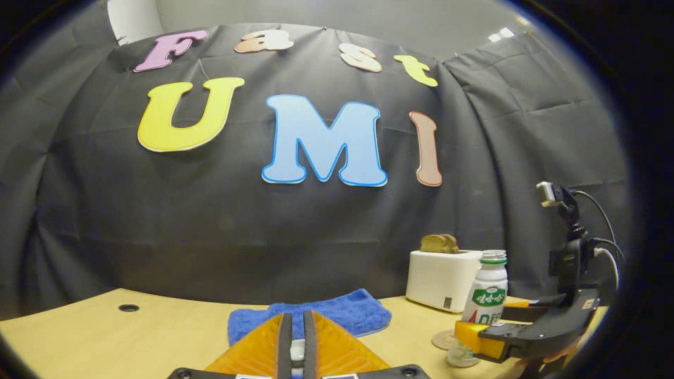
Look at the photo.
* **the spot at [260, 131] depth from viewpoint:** 23.2 in
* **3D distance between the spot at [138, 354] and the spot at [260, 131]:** 25.9 in
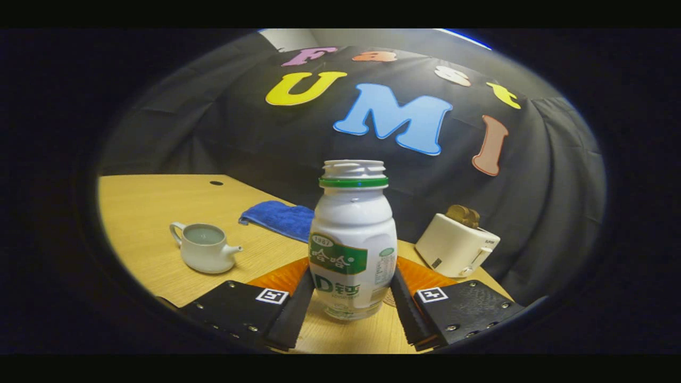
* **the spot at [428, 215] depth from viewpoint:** 18.6 in
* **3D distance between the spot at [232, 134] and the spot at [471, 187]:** 39.4 in
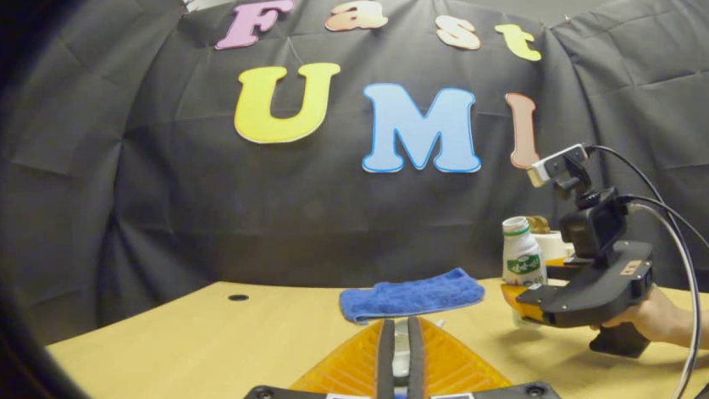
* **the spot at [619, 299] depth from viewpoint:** 4.9 in
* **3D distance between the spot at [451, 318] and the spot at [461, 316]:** 0.8 in
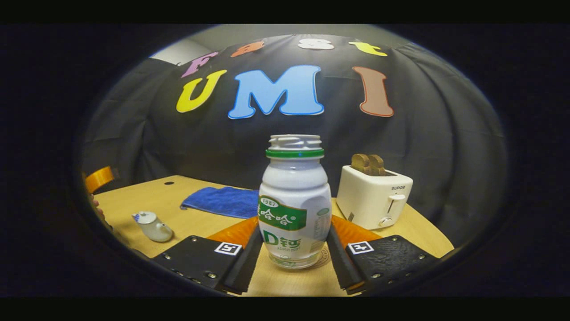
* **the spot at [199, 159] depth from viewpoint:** 21.2 in
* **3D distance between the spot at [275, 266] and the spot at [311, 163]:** 8.1 in
